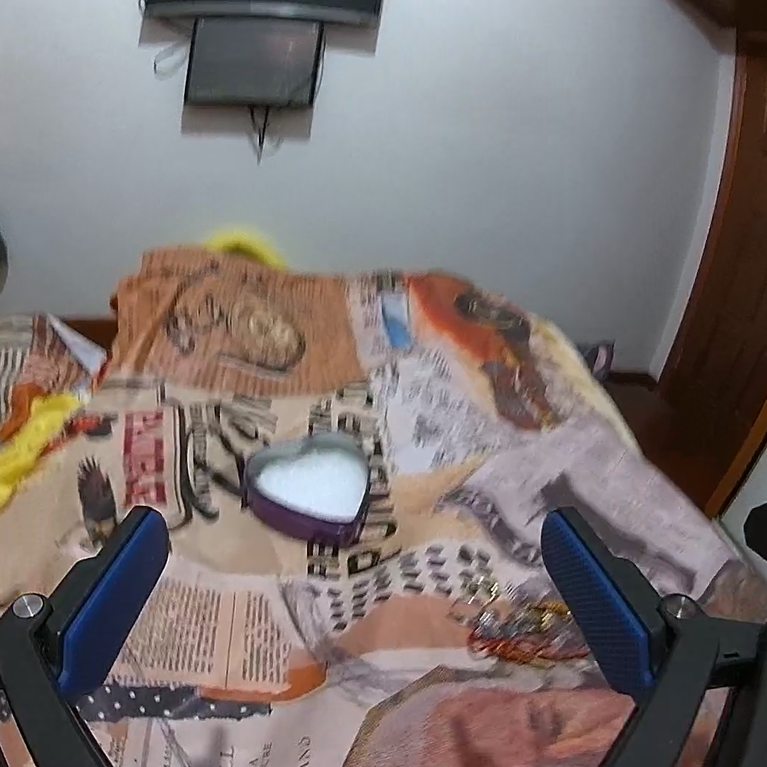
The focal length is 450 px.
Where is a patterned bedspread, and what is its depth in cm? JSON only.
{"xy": [295, 699], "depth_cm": 19.9}
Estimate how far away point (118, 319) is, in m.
0.606
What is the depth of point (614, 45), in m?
1.197
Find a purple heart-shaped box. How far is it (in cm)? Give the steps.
Location: (290, 491)
Endpoints: (243, 483), (368, 492)
Apparent span = √((368 - 243)² + (492 - 483)²) = 125 px
True span ≈ 9.7 cm
Depth = focal length · true span / apparent span = 450 · 9.7 / 125 = 34.9 cm
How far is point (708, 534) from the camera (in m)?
0.331
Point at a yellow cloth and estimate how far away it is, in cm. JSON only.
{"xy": [23, 458], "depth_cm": 36.4}
